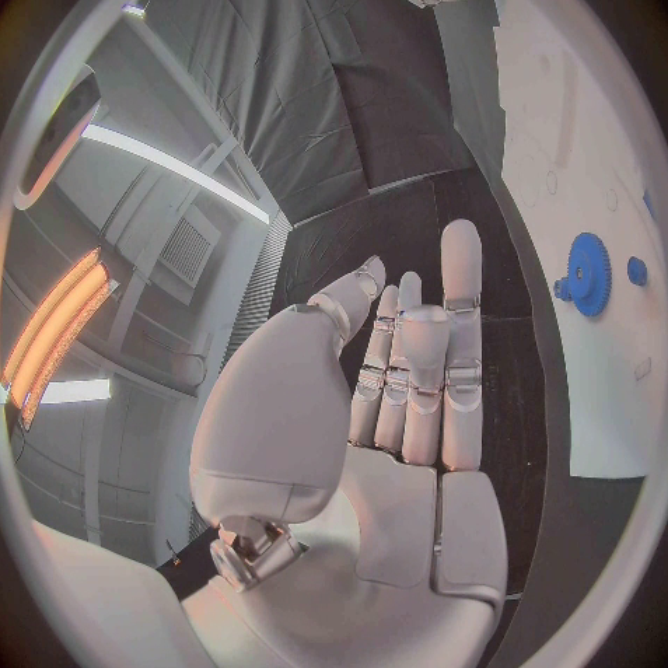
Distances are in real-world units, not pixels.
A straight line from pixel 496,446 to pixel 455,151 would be 115.8 centimeters long.
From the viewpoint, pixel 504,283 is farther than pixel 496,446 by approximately 10.3 centimeters.
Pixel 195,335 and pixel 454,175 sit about 197.6 centimeters from each other.
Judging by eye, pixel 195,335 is 127.2 centimeters from the camera.
